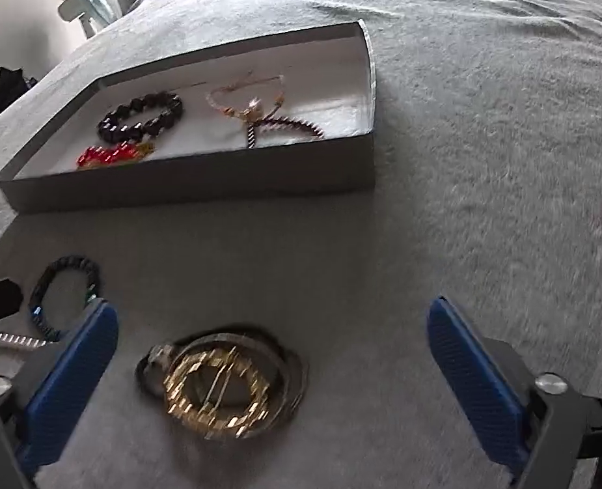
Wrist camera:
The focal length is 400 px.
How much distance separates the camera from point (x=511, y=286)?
15.0 cm
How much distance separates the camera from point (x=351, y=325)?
15.9 cm
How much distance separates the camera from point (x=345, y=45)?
32.1 cm
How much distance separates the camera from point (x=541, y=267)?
15.2 cm
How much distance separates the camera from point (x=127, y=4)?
193.4 cm
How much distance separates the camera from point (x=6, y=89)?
115.2 cm
